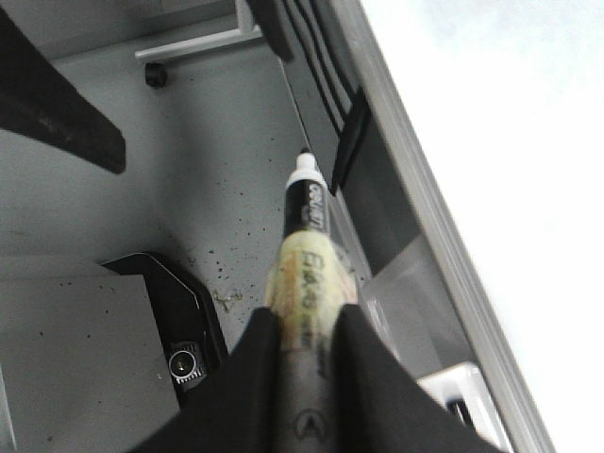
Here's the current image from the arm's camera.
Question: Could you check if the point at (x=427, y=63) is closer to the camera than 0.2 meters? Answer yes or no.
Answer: No

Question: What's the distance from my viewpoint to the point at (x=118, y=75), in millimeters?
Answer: 1235 millimeters

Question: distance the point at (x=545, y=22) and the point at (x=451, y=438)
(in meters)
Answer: 0.23 meters

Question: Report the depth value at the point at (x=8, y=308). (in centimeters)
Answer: 55 centimeters

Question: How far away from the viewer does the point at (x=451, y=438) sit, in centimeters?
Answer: 6 centimeters

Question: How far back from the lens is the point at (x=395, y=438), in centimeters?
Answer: 6 centimeters

